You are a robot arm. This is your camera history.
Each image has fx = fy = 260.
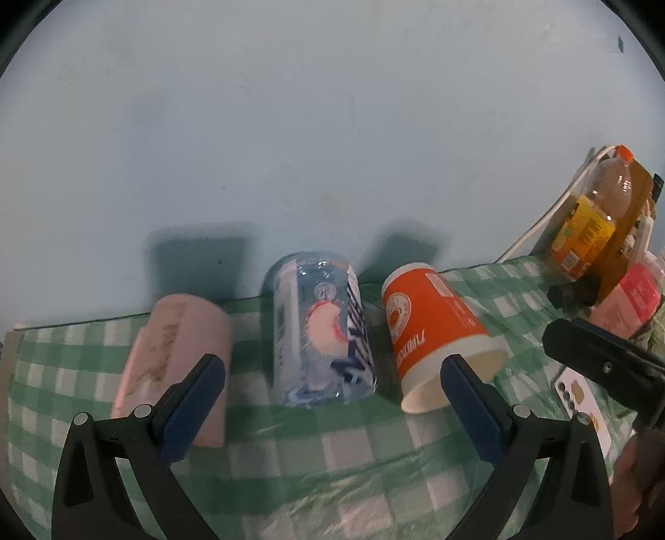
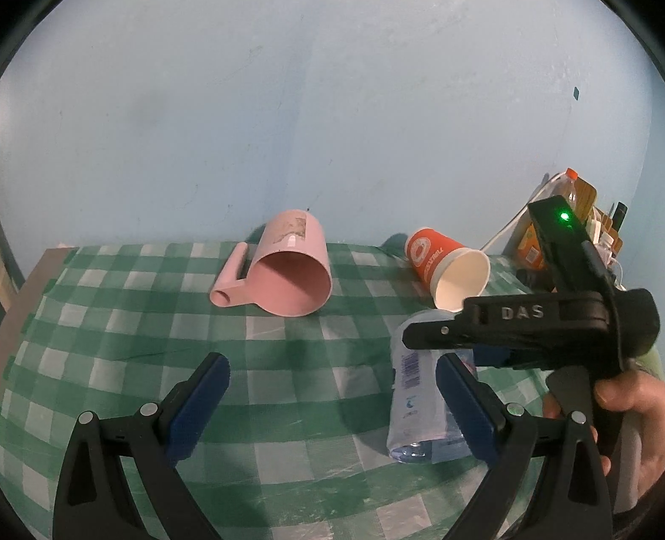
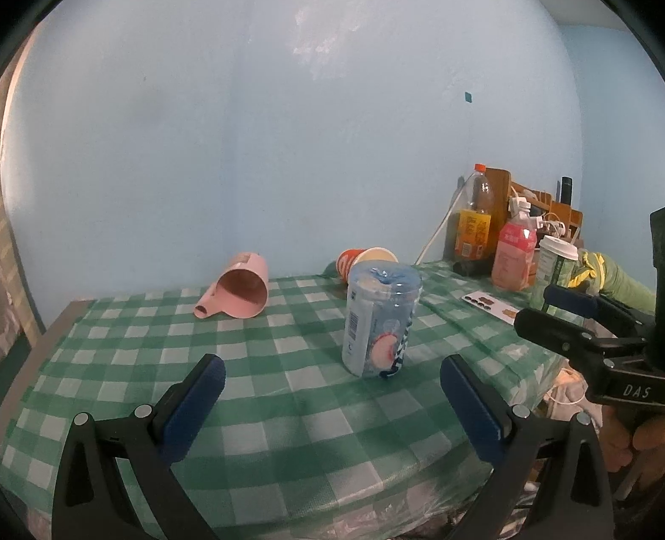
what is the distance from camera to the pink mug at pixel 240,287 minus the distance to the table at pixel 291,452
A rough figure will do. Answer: ~238 millimeters.
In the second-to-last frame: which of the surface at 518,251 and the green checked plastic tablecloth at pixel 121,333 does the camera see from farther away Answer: The surface at 518,251.
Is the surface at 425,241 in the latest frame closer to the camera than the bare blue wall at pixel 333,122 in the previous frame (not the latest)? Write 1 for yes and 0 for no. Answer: 0
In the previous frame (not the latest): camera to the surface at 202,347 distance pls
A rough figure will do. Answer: ~191 millimeters.
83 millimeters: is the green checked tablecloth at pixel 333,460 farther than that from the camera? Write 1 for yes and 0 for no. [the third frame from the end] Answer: 1
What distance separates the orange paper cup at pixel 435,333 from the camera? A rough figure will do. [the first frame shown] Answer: ~159 millimeters.
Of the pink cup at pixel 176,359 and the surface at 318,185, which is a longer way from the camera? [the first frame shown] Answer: The surface at 318,185.
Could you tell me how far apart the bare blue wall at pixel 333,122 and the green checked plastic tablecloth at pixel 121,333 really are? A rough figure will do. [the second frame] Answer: ~312 millimeters.
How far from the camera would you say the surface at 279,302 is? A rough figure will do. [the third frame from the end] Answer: ~188 millimeters.
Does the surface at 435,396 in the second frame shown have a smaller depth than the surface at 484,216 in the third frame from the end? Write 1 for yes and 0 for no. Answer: 1
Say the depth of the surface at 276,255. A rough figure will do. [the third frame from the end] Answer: ~223 millimeters.
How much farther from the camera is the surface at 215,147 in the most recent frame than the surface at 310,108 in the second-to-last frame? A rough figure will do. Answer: 118 millimeters.
